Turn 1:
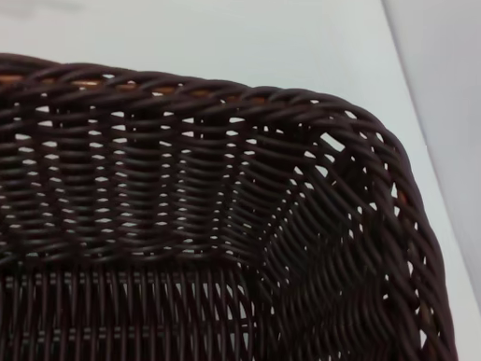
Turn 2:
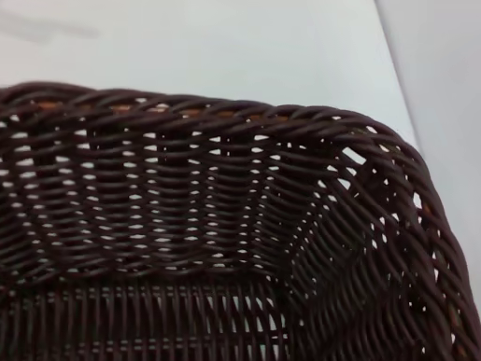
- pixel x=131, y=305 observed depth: 12.1 inches
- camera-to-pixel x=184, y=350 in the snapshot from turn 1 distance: 11.0 inches
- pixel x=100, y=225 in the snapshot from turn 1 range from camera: 10.7 inches
